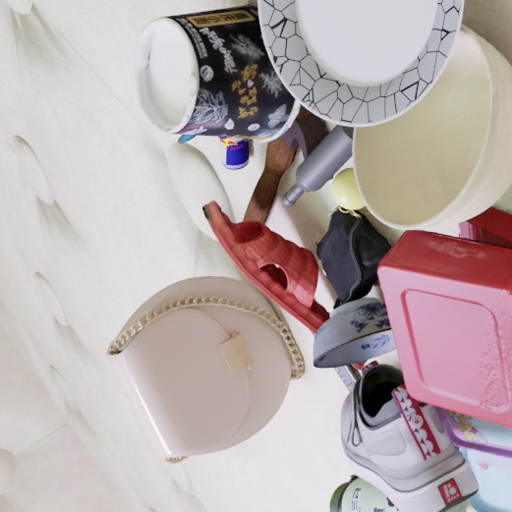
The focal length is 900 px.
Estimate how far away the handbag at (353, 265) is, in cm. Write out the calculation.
Opposite edges: (336, 210), (336, 308)
Real size across the line of sight ≈ 9.8 cm
Size in the image = 308 - 210 = 98 px
Depth = focal length * real size / size in the image = 900 * 9.8 / 98 = 90.0 cm
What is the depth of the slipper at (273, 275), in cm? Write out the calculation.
Opposite edges: (203, 212), (328, 312)
Real size across the line of sight ≈ 17.3 cm
Size in the image = sqrt((328 - 203)^2 + (312 - 212)^2) = 160 px
Depth = focal length * real size / size in the image = 900 * 17.3 / 160 = 97.3 cm
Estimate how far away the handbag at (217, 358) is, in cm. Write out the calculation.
Opposite edges: (134, 403), (287, 323)
Real size across the line of sight ≈ 21.8 cm
Size in the image = sqrt((287 - 134)^2 + (403 - 323)^2) = 173 px
Depth = focal length * real size / size in the image = 900 * 21.8 / 173 = 113.4 cm
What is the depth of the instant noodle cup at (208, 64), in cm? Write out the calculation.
Opposite edges: (138, 99), (295, 99)
Real size across the line of sight ≈ 14.5 cm
Size in the image = 295 - 138 = 157 px
Depth = focal length * real size / size in the image = 900 * 14.5 / 157 = 83.1 cm
